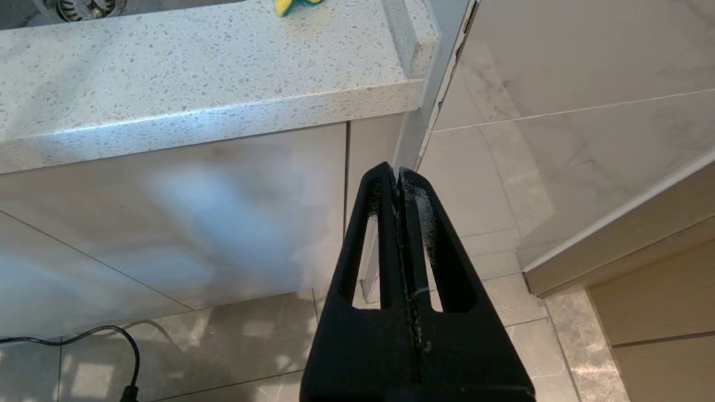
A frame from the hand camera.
<question>How far away from the viewer does the spot at (613, 9) sit?</question>
<answer>25.3 centimetres</answer>
<question>whether the spot at (146, 225) is farther from the viewer than the spot at (286, 357)
Yes or no?</question>
<answer>No</answer>
<question>Tell me the distance between the camera and the spot at (43, 358).</question>
<answer>104.0 centimetres</answer>
<question>Is the spot at (53, 145) nearer the camera than the spot at (688, 202), or is it the reverse?</question>
<answer>The spot at (53, 145)</answer>
<question>How far away does the spot at (85, 325) sit from the point where this was shot?</question>
<answer>95.2 centimetres</answer>
